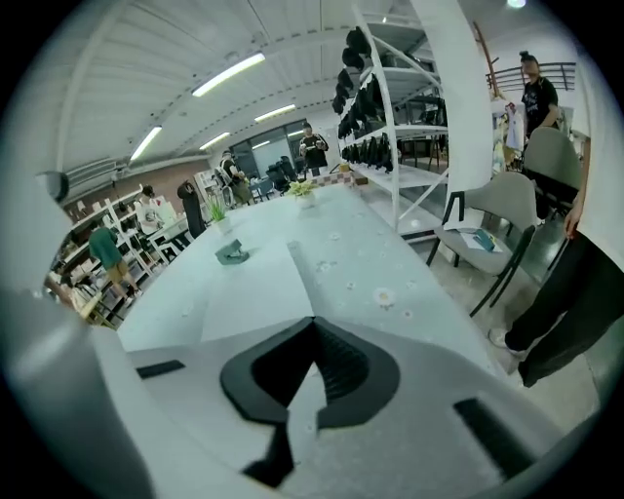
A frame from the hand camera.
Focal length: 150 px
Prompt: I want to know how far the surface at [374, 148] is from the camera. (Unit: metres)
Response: roughly 1.013 m

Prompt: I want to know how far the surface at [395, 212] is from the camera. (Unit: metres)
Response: roughly 1.066 m

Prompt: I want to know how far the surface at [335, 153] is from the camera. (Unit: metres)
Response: roughly 4.939 m

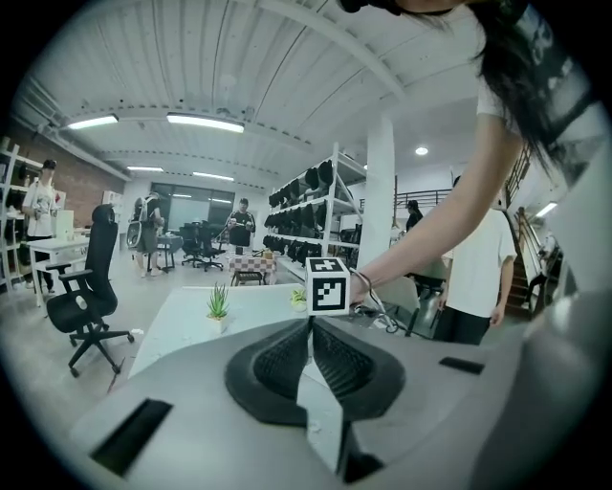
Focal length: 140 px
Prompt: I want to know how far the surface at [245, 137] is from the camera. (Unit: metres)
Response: roughly 2.458 m

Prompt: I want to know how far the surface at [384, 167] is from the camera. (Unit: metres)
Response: roughly 1.355 m

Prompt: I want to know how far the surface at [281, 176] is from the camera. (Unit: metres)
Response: roughly 4.499 m

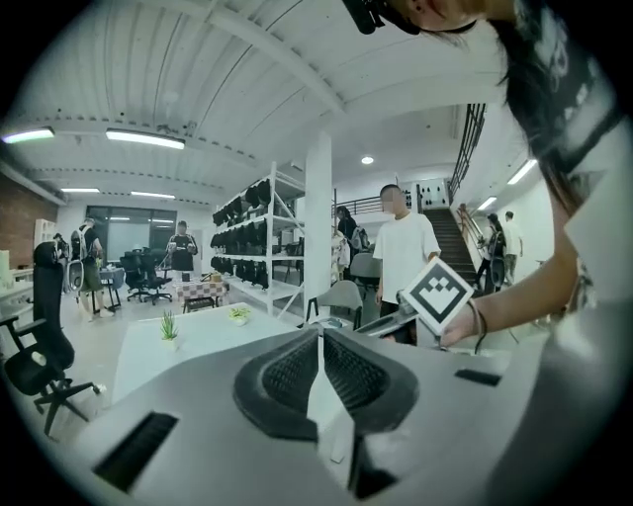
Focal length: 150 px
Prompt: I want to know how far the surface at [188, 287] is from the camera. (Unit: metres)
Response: roughly 1.542 m

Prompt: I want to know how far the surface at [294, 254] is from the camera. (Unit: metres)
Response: roughly 1.823 m

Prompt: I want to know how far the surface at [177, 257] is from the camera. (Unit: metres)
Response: roughly 2.213 m

